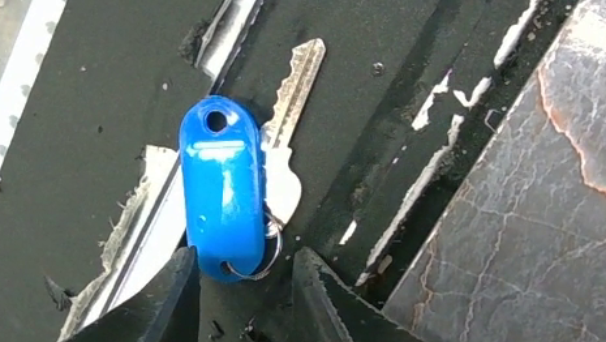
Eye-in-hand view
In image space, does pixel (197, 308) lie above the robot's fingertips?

no

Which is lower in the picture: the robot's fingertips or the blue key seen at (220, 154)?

the robot's fingertips

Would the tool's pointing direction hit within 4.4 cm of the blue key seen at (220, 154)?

yes

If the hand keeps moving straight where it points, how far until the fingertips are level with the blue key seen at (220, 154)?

16 mm

